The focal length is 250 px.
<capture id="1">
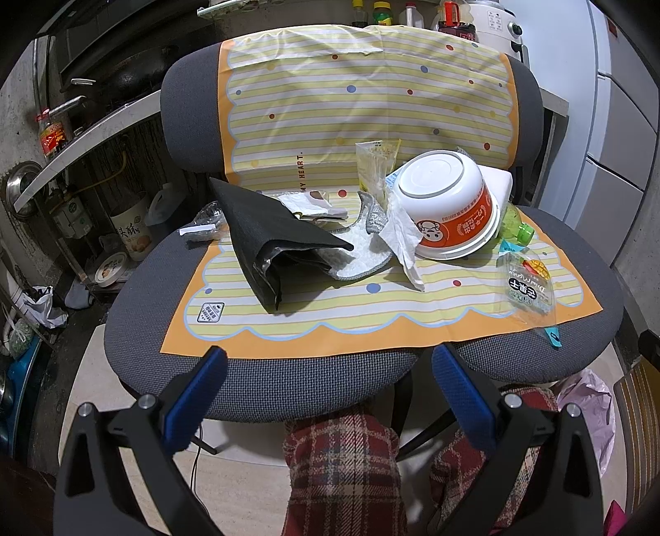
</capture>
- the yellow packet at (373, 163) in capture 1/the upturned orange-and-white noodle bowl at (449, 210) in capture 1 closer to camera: the upturned orange-and-white noodle bowl
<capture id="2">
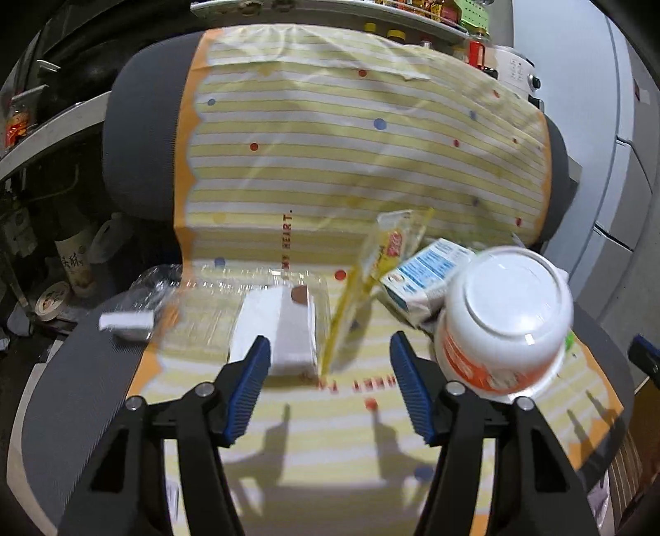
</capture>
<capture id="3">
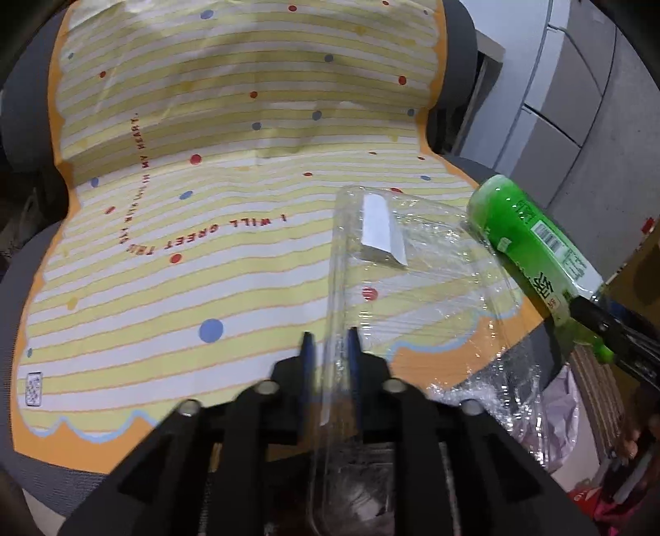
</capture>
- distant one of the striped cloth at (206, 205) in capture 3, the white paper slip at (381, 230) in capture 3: the striped cloth
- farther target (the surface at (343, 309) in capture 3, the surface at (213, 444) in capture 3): the surface at (343, 309) in capture 3
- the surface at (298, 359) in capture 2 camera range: 6.8 inches
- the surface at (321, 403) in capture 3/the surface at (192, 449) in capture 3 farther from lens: the surface at (321, 403) in capture 3
